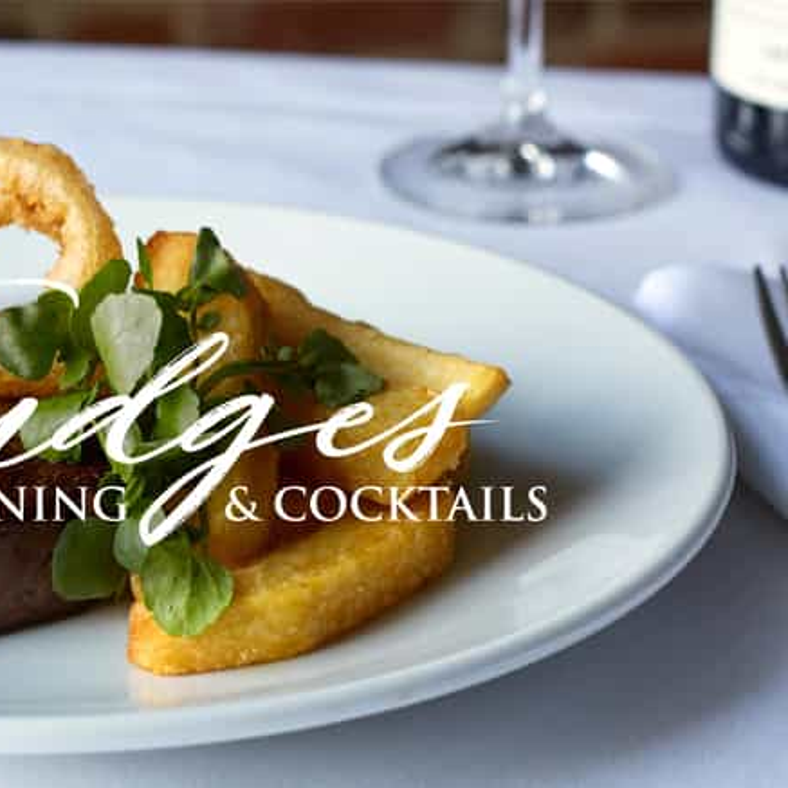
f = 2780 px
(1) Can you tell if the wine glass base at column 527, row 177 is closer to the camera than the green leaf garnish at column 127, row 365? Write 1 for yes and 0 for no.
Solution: 0
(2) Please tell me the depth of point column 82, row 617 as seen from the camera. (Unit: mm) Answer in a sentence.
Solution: In camera coordinates, point column 82, row 617 has a depth of 558 mm.
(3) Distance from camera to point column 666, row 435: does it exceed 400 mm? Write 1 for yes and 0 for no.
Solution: 1
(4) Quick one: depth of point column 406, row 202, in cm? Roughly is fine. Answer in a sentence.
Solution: Point column 406, row 202 sits 83 cm from the camera.
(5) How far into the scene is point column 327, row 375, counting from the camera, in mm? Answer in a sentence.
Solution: Looking through the camera, point column 327, row 375 is about 565 mm away.
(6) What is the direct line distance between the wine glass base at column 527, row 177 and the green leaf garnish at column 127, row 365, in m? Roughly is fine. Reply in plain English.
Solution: Straight-line distance, the wine glass base at column 527, row 177 to the green leaf garnish at column 127, row 365: 0.32 m.
